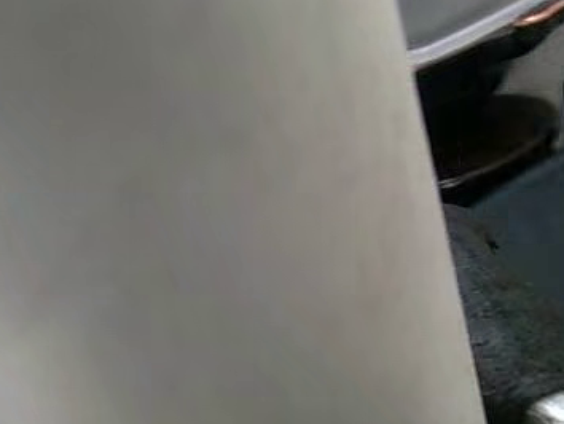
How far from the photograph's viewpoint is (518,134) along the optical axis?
0.795 metres

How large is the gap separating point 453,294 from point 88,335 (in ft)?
0.121

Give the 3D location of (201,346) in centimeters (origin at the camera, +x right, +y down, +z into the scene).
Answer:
(-0.7, 1.1, 5.2)

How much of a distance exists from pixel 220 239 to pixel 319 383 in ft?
0.055

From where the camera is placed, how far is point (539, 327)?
69 mm

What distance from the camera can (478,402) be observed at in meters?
0.070

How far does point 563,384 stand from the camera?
7.0 cm

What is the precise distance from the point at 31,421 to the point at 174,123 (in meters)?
0.031

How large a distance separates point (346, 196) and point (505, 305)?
27mm

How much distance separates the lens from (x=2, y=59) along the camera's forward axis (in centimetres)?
4.1

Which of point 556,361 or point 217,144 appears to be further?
point 556,361

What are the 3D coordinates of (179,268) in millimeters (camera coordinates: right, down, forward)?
(-8, 4, 49)

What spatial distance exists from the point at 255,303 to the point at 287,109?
1.5 centimetres

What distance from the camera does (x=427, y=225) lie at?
0.062 metres

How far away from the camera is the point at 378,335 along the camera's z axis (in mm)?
58

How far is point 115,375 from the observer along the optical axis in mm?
52

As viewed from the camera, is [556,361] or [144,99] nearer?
[144,99]

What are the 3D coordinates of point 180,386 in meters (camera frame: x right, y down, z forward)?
(-0.008, 0.015, 0.053)

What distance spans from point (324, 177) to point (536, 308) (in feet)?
0.106

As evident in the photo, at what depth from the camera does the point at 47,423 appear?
2.19 inches
